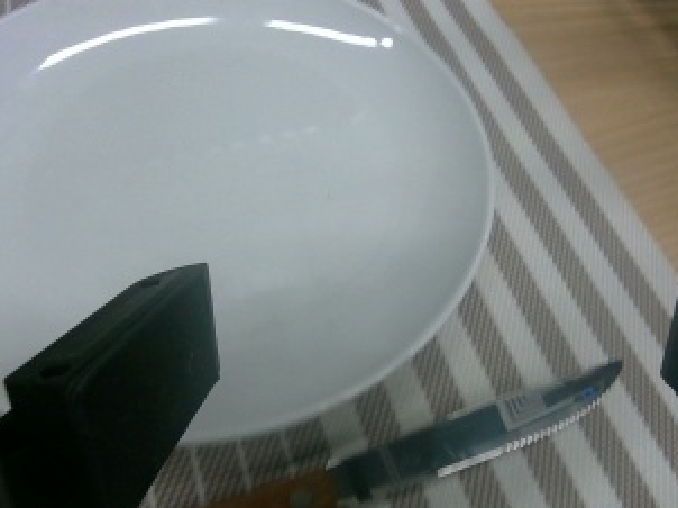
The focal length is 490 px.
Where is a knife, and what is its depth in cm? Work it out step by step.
Pixel: (486, 432)
Opposite edges: (373, 448), (388, 490)
Size in pixels = √((388 - 373)² + (490 - 448)²) = 45 px
Physical size ≈ 1.3 cm
Distance from the camera = focal length × physical size / size in pixels = 490 × 1.3 / 45 = 14.2 cm
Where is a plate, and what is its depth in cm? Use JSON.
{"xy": [158, 135], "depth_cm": 18.9}
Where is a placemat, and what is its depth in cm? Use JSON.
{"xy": [634, 477], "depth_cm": 15.5}
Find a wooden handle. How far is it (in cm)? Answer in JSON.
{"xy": [290, 502], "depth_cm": 12.9}
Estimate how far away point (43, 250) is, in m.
0.16
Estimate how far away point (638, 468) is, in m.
0.16
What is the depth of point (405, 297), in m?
0.16
